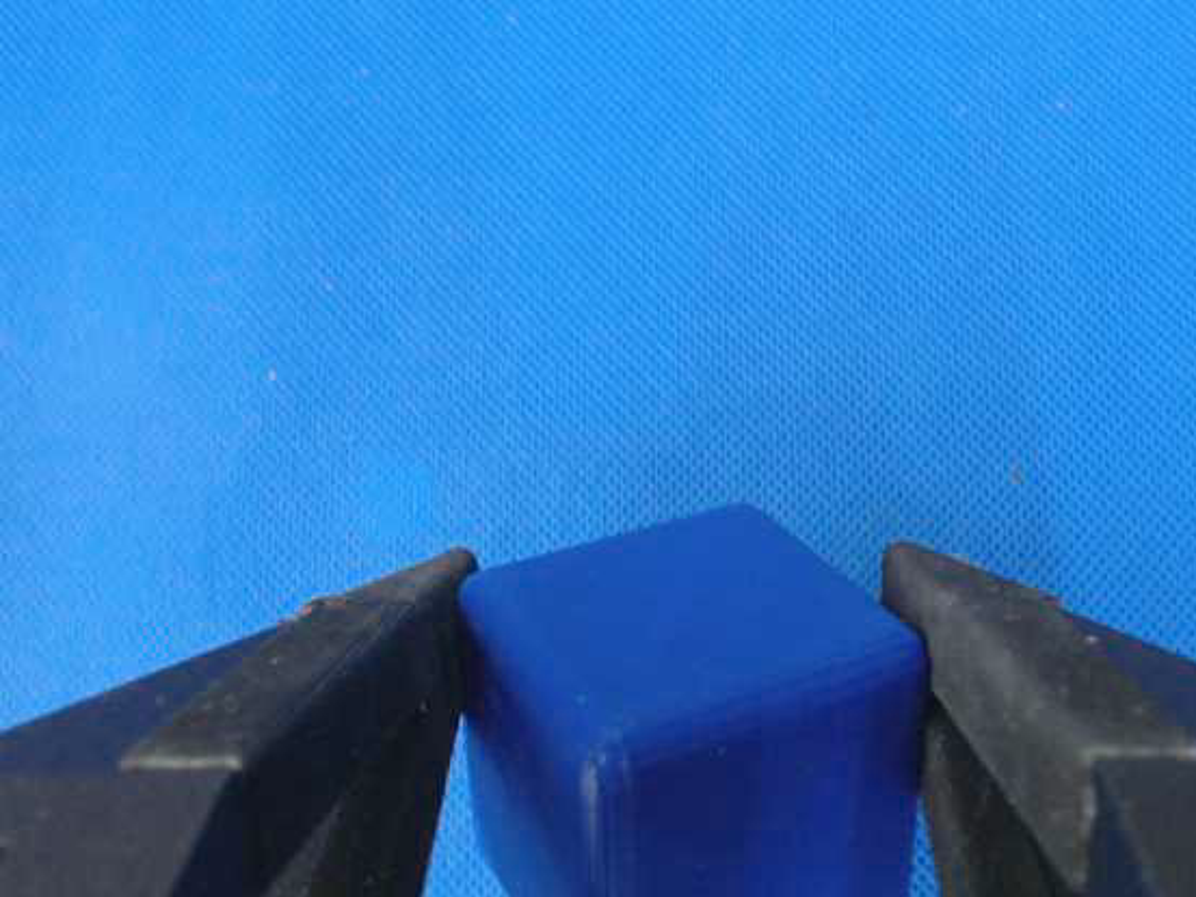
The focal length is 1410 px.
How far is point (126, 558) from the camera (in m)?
0.216
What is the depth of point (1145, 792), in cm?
8.6
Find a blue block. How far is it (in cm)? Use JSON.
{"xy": [690, 746], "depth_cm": 11.8}
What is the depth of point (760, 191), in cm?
22.8
